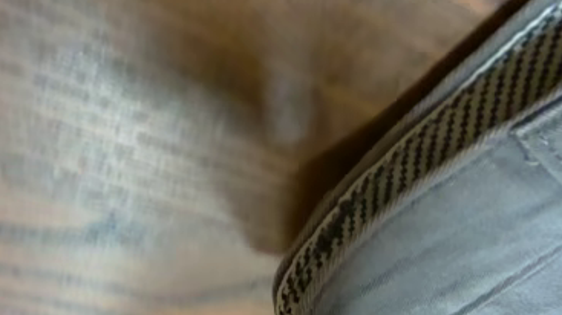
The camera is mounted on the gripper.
Can you tell how far the spot at (538, 142) is from the camera? Roughly is fine. Tell me briefly.
Estimated at 8 cm.

Find the depth of the spot at (510, 109). Roughly is fine. Tell me briefly.
Estimated at 8 cm.

the depth at the spot at (245, 92)? Roughly is fine. Answer in a sentence.
That's 8 cm.

Find the distance between the spot at (242, 121) and the camera. Roughly is fine. Tell me briefly.
About 8 cm.

Report the depth value at the spot at (98, 175). Roughly is fine. Answer in a sentence.
It's roughly 9 cm from the lens.

